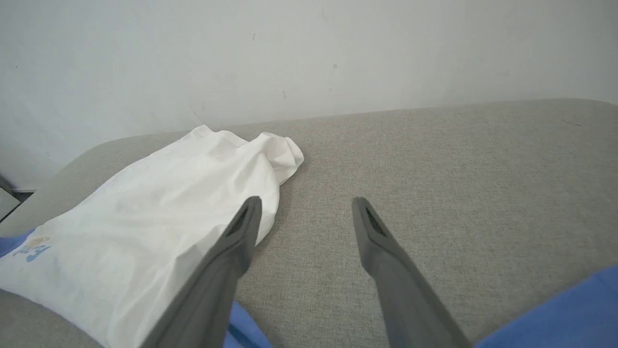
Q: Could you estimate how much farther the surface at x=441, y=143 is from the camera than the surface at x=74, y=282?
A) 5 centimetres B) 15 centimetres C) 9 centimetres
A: C
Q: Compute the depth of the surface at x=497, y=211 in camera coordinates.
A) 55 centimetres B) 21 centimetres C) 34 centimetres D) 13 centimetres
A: B
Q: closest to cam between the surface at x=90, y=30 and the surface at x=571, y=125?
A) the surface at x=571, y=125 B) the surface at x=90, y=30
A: A
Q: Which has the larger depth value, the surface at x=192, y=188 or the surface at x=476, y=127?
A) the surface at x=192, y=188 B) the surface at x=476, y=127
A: B
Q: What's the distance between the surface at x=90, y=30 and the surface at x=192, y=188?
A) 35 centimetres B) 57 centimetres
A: B
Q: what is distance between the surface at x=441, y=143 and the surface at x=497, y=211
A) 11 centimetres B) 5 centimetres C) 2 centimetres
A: A
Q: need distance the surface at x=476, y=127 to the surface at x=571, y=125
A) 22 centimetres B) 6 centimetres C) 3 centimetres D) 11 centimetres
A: D
